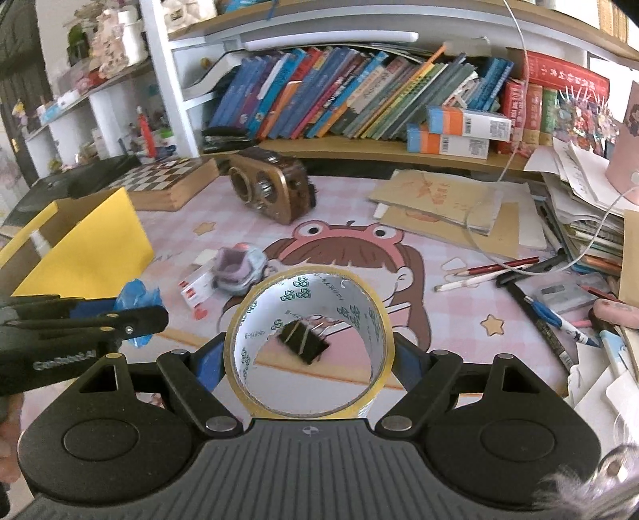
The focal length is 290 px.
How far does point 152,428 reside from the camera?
0.165 ft

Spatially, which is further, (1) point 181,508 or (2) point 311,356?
(2) point 311,356

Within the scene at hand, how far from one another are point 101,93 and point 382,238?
0.940 m

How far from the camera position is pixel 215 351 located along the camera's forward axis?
0.110 meters

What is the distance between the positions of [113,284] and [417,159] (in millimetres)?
499

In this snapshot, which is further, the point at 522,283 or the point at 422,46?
the point at 422,46

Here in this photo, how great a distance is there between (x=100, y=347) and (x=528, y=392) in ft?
0.550

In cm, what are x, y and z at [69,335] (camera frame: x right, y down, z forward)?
(-10.8, 3.2, 10.1)

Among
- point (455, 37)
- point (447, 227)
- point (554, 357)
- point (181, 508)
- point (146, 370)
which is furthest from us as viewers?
point (455, 37)

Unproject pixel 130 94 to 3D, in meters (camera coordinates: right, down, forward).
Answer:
(-0.605, -0.586, 0.766)

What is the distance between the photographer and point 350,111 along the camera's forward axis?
0.516 metres

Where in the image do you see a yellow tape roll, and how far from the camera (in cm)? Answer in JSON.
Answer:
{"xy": [306, 348], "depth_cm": 24.6}

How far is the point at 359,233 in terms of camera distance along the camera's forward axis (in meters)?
0.375

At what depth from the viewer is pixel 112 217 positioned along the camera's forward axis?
1.034 feet

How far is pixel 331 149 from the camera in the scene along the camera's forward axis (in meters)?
0.521

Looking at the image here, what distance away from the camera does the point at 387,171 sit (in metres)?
0.507

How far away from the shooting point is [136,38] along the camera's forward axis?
0.434 metres

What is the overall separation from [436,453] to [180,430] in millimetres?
51
